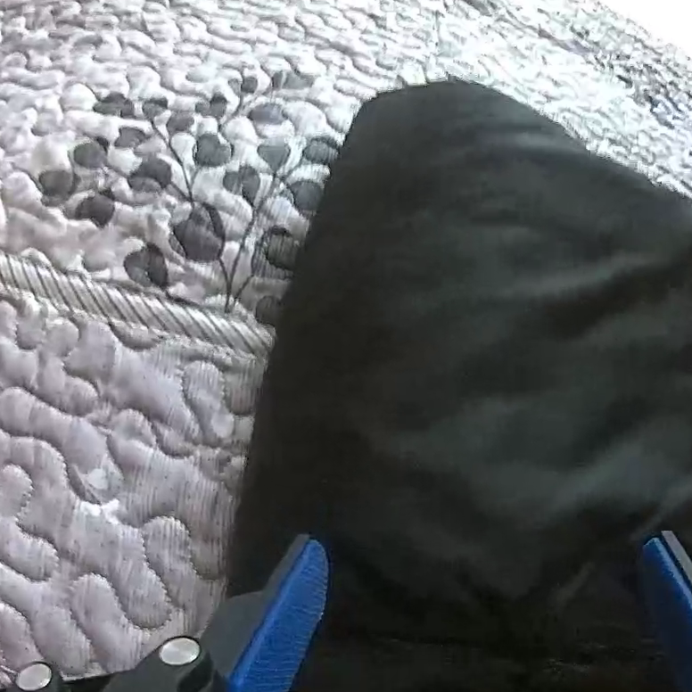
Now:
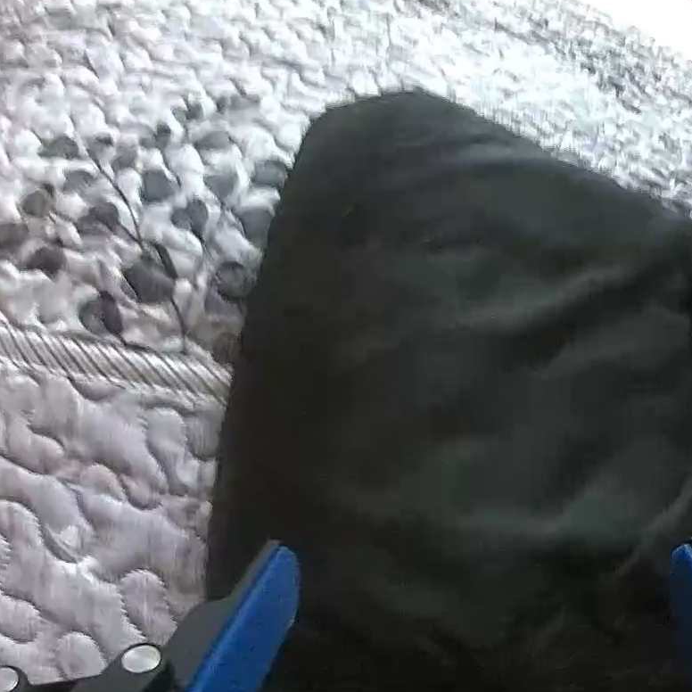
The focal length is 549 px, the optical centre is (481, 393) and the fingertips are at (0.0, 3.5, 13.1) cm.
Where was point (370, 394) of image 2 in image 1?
[410, 350]
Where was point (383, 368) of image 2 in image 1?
[423, 327]
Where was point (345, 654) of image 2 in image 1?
[377, 602]
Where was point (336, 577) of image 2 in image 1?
[369, 520]
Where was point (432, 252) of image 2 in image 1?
[475, 225]
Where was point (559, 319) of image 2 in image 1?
[591, 298]
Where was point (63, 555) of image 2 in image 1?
[88, 496]
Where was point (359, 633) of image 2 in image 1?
[392, 579]
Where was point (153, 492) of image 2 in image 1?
[186, 442]
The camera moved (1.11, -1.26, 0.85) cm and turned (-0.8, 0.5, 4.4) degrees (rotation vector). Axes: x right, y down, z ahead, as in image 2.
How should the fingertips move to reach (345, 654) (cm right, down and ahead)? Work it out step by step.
Match in image 1: (377, 602)
Lens distortion: too large to triangulate
Depth ≈ 13.2 cm
Right of the camera ≈ -3.6 cm
Down from the camera ≈ 7.0 cm
From the fingertips = (right, down, depth) − fingertips = (-3.6, 7.0, 13.2) − (0.0, 3.5, 13.1) = (-3.6, 3.5, 0.1) cm
Between the fingers? no
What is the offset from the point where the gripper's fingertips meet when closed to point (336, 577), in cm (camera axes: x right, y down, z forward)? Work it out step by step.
Match in image 1: (369, 520)
Lens distortion: too large to triangulate
Depth ≈ 13.8 cm
Right of the camera ≈ -3.9 cm
Down from the camera ≈ 4.9 cm
From the fingertips = (right, down, depth) − fingertips = (-3.9, 4.9, 13.8) − (0.0, 3.5, 13.1) = (-3.9, 1.4, 0.7) cm
Between the fingers? maybe
